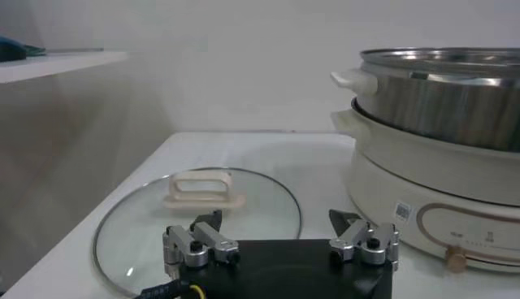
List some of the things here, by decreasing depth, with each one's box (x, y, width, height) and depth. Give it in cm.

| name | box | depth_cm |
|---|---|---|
| dark green object | [24, 45, 22, 12] | 50.3 |
| glass pot lid | [92, 167, 209, 130] | 33.1 |
| white electric cooker | [333, 102, 187, 170] | 27.0 |
| stainless steel steamer pot | [332, 48, 188, 104] | 23.2 |

